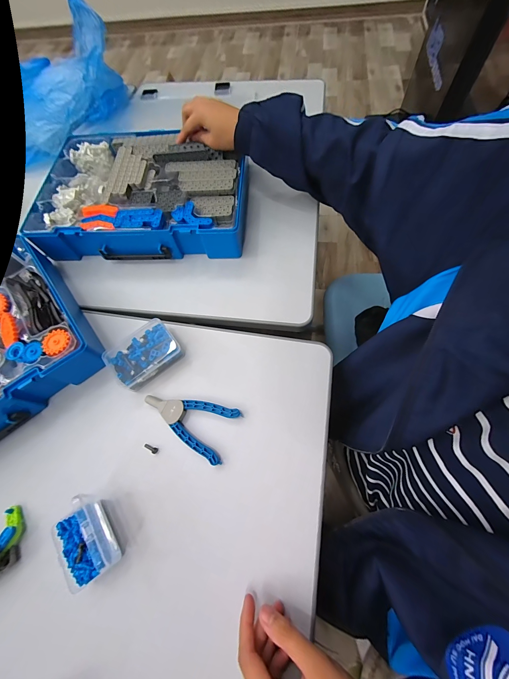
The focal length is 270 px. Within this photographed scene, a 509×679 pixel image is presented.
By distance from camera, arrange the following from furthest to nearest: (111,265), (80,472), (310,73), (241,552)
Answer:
(310,73) > (111,265) > (80,472) > (241,552)

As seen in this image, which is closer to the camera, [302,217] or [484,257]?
[484,257]

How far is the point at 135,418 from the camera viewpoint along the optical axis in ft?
1.215

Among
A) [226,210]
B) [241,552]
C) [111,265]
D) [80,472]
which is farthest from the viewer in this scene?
[111,265]

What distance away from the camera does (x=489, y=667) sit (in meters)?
0.172

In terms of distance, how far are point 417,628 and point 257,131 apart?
0.599m

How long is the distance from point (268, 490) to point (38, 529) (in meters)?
0.280

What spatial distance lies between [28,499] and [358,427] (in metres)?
0.431

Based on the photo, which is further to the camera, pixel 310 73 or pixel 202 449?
pixel 310 73

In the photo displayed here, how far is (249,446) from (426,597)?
0.213 m

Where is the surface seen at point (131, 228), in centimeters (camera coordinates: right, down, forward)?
(-19.6, -17.7, 42.8)

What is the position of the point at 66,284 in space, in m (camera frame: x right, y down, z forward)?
(-0.335, -0.098, 0.475)

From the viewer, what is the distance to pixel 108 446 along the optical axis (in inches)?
14.15

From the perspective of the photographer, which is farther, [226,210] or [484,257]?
[226,210]

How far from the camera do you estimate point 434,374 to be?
0.586 ft

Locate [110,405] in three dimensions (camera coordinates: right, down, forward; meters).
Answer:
(-0.205, 0.095, 0.383)

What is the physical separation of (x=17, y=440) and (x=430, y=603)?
0.505 metres

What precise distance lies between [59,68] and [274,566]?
1041 mm

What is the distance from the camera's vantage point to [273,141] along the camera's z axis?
40.8 cm

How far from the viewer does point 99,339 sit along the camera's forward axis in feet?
1.386

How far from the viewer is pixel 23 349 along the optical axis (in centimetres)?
34.8

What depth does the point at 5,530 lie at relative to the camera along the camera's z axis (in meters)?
0.310

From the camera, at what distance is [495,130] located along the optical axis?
0.187 m
